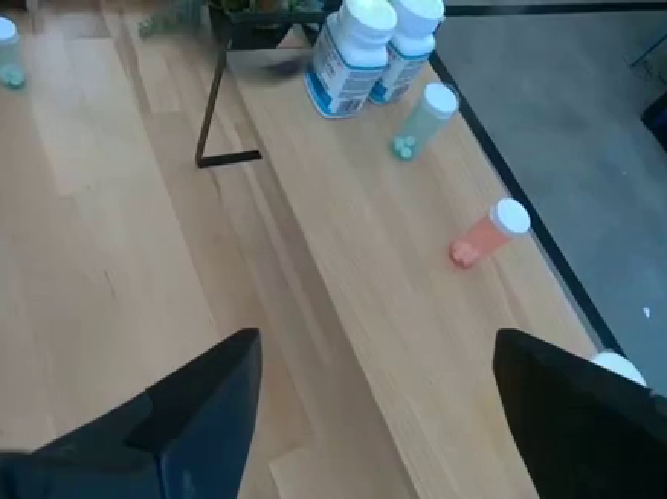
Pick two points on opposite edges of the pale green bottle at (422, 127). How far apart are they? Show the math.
Real size ≈ 6.5 cm
Edges: (403, 159), (447, 88)
Size in the image = √((447 − 403)² + (159 − 88)²) = 84 px
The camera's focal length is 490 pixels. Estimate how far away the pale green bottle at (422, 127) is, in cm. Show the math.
Distance = focal length × real size ÷ size in the image = 490 × 6.5 ÷ 84 = 37.9 cm
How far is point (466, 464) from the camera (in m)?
0.306
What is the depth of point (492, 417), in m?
0.327
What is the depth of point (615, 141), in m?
2.442
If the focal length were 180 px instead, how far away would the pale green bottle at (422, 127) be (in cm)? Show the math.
Distance = focal length × real size ÷ size in the image = 180 × 6.5 ÷ 84 = 13.9 cm
